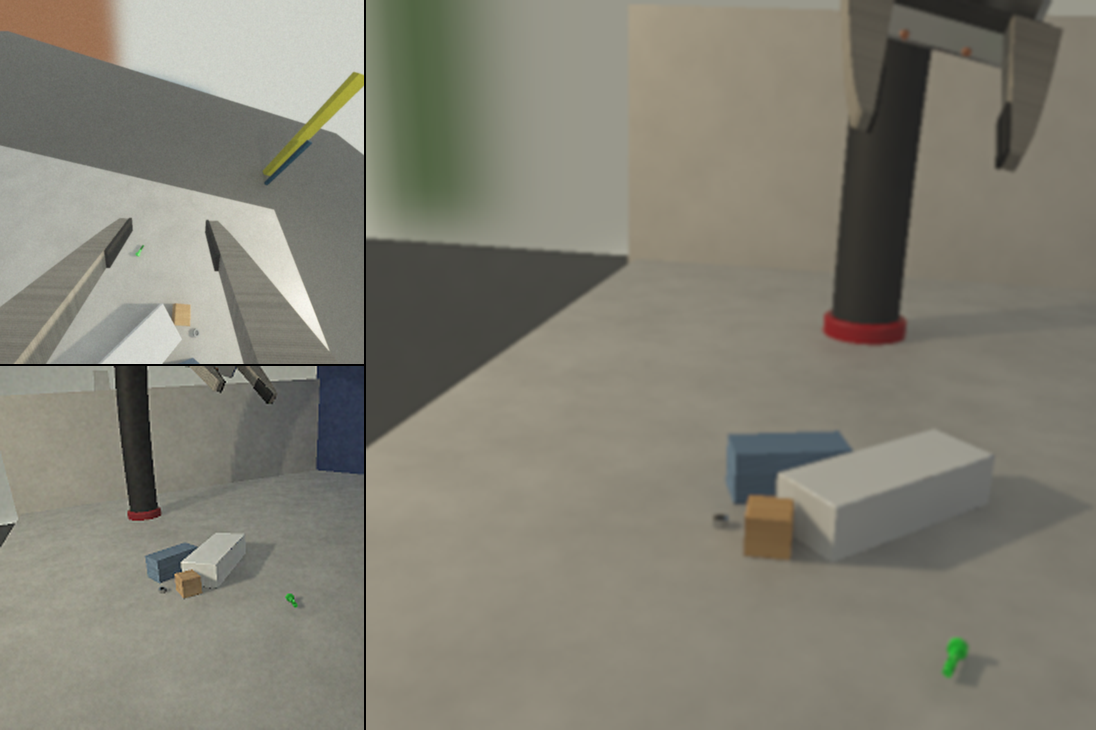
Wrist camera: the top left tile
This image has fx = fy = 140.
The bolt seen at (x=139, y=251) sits 0.29 meters from the camera.
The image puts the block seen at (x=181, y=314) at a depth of 0.23 meters.
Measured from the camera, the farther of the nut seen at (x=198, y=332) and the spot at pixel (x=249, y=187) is the spot at pixel (x=249, y=187).
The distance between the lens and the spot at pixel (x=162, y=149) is 1.79 meters.
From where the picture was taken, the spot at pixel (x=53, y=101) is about 1.90 meters away.
